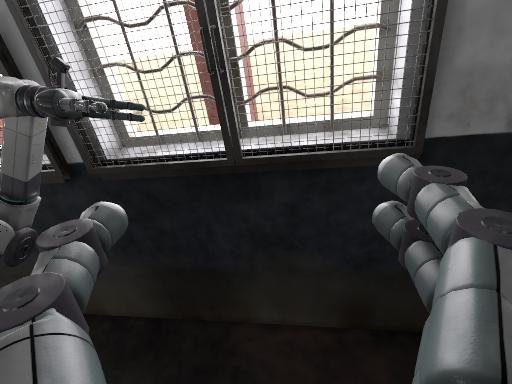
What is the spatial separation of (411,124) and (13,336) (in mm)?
858

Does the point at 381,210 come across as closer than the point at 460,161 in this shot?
Yes

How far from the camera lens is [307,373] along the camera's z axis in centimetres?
113.6

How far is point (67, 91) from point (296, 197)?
68.3 centimetres

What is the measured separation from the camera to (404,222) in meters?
0.12

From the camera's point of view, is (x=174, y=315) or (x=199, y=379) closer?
(x=199, y=379)

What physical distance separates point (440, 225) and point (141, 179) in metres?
1.05

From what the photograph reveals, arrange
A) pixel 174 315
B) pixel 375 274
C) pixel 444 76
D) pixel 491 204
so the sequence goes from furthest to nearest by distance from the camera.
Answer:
pixel 174 315
pixel 375 274
pixel 491 204
pixel 444 76

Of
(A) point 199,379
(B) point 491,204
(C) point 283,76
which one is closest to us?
(B) point 491,204

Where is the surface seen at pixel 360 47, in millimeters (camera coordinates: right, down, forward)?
(4198, -5805, 11388)

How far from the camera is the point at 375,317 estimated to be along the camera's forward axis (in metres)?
1.21

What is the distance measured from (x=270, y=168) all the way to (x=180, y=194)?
35.6 cm

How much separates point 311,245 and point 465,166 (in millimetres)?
539

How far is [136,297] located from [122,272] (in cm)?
17.3

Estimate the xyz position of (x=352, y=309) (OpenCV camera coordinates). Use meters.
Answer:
(0.411, 0.500, 1.206)

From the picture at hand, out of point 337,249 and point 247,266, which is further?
point 247,266

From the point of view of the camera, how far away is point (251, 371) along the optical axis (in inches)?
46.14

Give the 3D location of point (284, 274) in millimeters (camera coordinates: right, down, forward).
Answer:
(117, 337, 1159)

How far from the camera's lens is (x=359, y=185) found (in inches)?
35.45

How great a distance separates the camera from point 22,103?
20.38 inches

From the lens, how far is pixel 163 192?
1034 millimetres

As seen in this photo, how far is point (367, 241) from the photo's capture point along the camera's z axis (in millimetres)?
1009

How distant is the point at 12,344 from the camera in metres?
0.06
